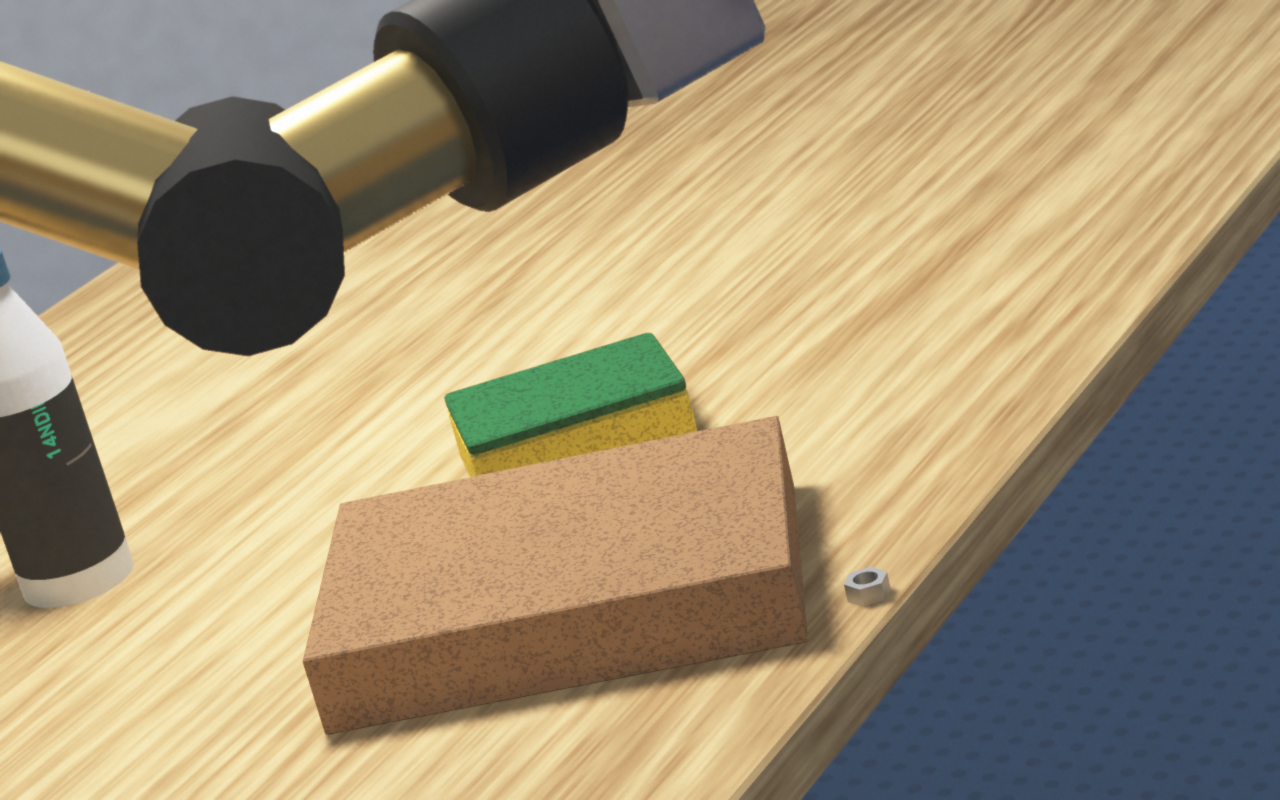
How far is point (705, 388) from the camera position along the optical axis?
140.3 cm

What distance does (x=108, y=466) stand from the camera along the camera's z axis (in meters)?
1.484

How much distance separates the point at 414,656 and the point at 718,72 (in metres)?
0.773

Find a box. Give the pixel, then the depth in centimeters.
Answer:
(558,576), 117.5 centimeters

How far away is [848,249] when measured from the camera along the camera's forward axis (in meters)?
1.525

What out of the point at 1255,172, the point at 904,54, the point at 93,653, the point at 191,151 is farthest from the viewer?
the point at 904,54

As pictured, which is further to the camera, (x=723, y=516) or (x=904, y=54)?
(x=904, y=54)

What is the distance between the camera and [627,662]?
1158 millimetres

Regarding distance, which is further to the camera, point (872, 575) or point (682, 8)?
point (872, 575)

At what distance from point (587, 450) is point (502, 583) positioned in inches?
6.48

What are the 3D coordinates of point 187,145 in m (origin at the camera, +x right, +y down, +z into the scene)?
(-0.131, -0.074, 0.839)

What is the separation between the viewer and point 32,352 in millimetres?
1303

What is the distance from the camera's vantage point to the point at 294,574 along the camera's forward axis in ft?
4.323

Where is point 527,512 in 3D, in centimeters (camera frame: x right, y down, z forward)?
(-4.8, 4.8, 123.6)

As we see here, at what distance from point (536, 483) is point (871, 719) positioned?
1687 millimetres

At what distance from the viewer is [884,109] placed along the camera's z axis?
171.4cm

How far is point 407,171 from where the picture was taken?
0.857 meters

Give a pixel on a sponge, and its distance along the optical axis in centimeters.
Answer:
[571, 407], 133.2 centimeters

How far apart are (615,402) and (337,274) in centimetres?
50.4
